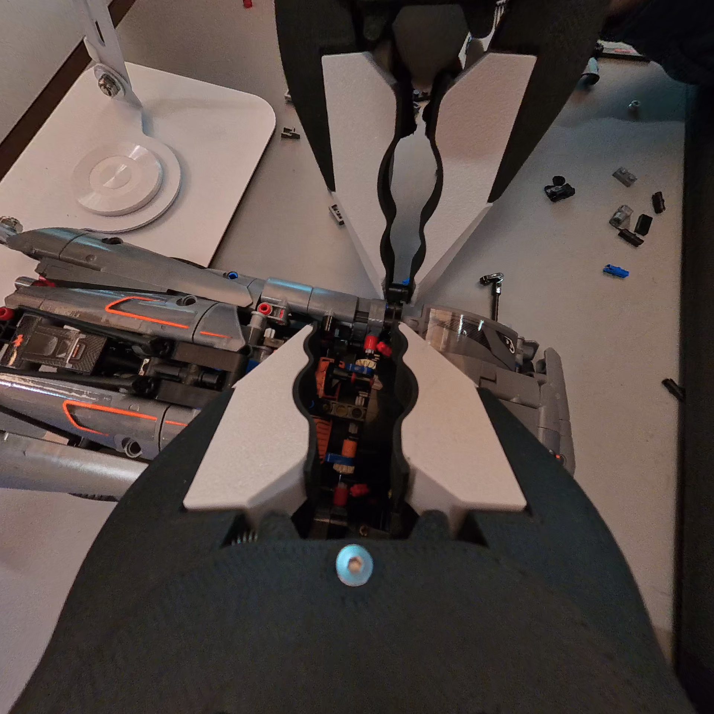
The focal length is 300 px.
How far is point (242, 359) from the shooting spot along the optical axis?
12.3cm

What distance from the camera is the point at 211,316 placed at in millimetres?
128

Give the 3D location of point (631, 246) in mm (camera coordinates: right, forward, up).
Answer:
(204, 223, 82)

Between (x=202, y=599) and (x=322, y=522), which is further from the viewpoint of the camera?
(x=322, y=522)

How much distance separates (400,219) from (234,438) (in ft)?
0.665

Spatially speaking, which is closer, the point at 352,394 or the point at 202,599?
the point at 202,599

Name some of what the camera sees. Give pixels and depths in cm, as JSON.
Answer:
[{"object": "small black connector", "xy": [396, 291], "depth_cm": 15.6}, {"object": "grey model car", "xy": [154, 309], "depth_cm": 12.8}, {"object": "counter", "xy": [579, 386], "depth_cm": 19.5}]

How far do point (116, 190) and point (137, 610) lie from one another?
265 mm

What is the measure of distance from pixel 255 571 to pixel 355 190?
0.416ft

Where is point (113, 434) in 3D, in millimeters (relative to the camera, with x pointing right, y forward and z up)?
(-95, 117, -30)

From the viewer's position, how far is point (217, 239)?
0.212 m

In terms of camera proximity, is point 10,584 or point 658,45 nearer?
point 10,584

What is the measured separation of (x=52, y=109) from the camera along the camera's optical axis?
243 mm

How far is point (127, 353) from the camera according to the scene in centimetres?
12.9

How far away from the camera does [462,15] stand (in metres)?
0.092

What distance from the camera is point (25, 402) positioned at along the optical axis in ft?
0.378

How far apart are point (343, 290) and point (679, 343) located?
0.232m

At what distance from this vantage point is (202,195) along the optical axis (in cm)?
22.1
